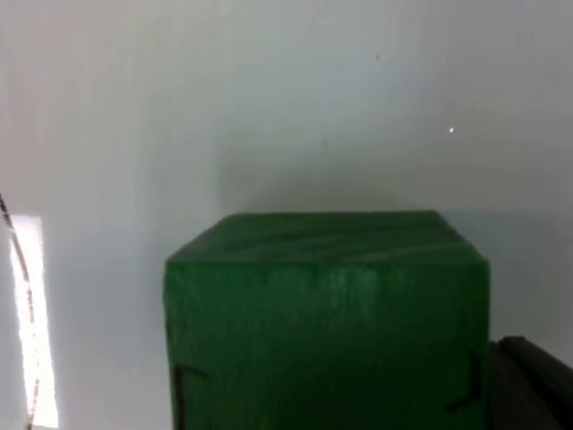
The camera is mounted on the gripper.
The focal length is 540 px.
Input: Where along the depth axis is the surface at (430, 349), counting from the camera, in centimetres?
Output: About 8.4 centimetres.
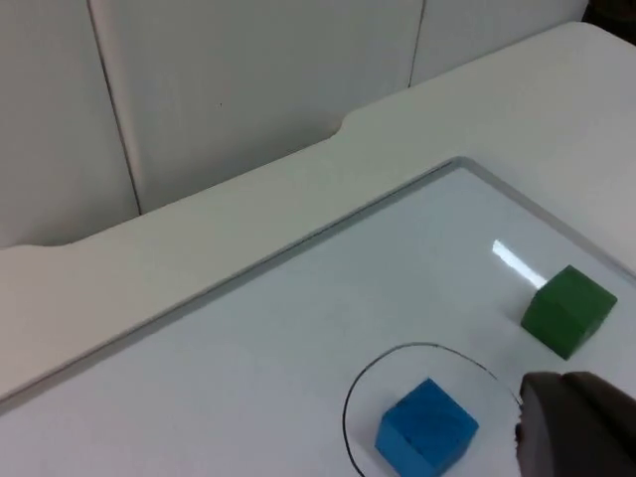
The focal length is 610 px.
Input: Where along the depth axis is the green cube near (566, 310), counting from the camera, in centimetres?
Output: About 50.5 centimetres.
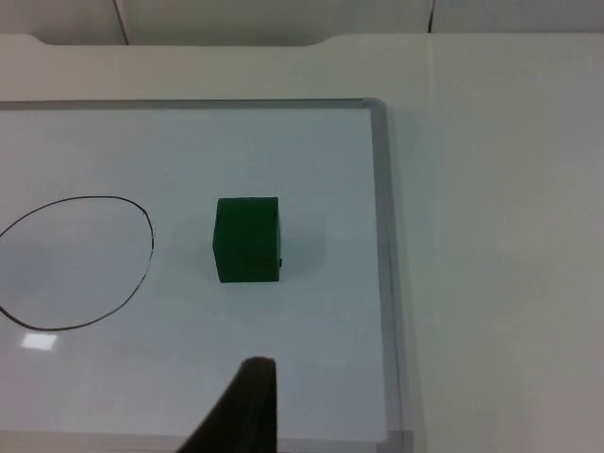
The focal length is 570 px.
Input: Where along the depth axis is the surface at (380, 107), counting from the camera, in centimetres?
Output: About 61.9 centimetres.
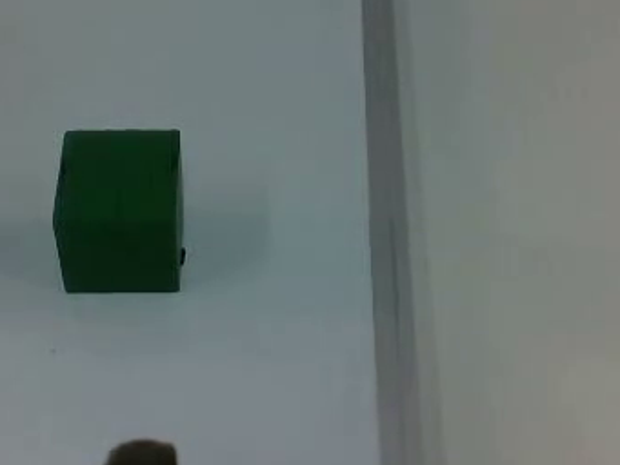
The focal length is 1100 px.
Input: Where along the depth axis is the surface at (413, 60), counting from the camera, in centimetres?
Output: About 57.6 centimetres.
